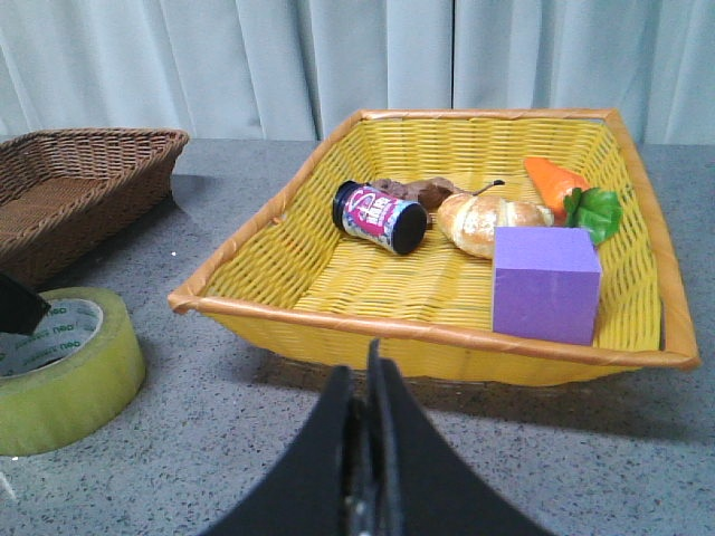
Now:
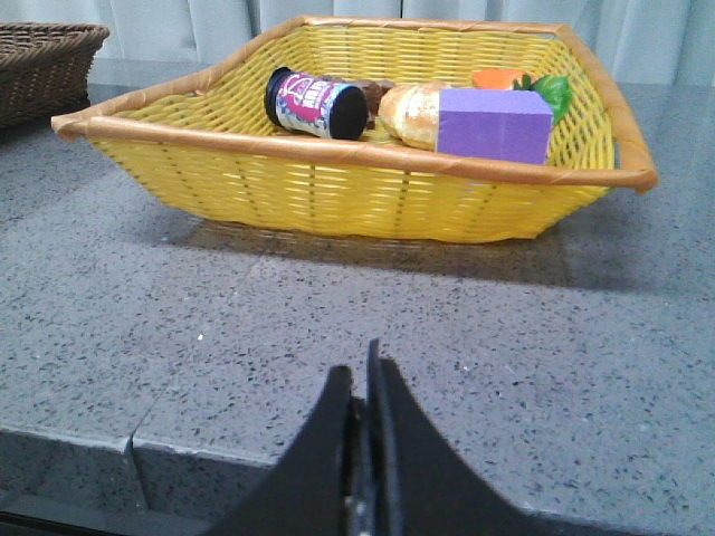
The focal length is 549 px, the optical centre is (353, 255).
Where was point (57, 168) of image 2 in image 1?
[156, 288]
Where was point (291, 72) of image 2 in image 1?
[355, 185]
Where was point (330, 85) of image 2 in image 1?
[391, 203]
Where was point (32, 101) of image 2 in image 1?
[128, 210]
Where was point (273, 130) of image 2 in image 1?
[340, 236]
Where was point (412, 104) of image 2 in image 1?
[468, 221]
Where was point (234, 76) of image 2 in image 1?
[304, 190]
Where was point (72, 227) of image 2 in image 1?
[178, 363]
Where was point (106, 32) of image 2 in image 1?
[187, 139]
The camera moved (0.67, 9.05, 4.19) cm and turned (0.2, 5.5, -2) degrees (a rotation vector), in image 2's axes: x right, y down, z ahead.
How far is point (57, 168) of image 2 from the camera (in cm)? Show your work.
Match in image 1: (156, 288)
Lens distortion: small
Corrected for the turn = (156, 288) rotated by (-0.2, -5.5, 2) degrees = (93, 283)
Parallax in y = 283 − 168 = 115 px
Pixels from centre = 283 − 255 = 28 px
Depth = (focal length × move down − pixels from centre × move ahead) / parallax = (549 × 9.05 − 28 × 4.19) / 115 = (4968.45 − 117.32) / 115 = 4851.13 / 115 = 42.2 cm
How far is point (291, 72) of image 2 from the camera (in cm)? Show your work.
Match in image 1: (355, 185)
Lens distortion: small
Corrected for the turn = (355, 185) rotated by (-0.2, -5.5, 2) degrees = (305, 186)
Parallax in y = 186 − 72 = 114 px
Pixels from centre = 186 − 255 = -69 px
Depth = (focal length × move down − pixels from centre × move ahead) / parallax = (549 × 9.05 − (-69) × 4.19) / 114 = (4968.45 − (-289.11)) / 114 = 5257.56 / 114 = 46.1 cm
